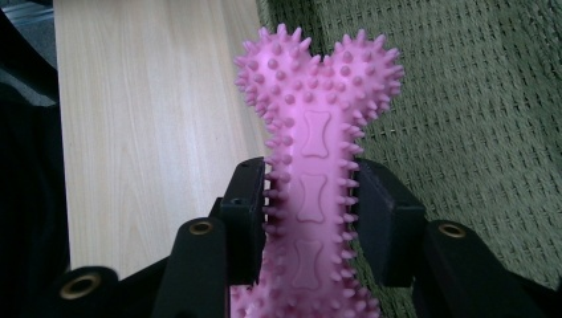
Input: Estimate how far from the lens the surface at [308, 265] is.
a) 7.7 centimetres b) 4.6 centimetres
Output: a)
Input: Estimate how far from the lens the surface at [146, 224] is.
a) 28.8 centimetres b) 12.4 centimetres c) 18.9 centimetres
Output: a)
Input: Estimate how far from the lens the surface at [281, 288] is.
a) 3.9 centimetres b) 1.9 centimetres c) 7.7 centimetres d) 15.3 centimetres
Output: c)
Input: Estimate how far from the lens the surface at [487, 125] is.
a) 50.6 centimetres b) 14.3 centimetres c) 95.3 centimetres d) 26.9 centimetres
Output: d)
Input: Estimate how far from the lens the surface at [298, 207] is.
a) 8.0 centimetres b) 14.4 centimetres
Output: a)
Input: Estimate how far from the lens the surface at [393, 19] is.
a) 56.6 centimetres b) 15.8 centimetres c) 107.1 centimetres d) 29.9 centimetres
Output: d)
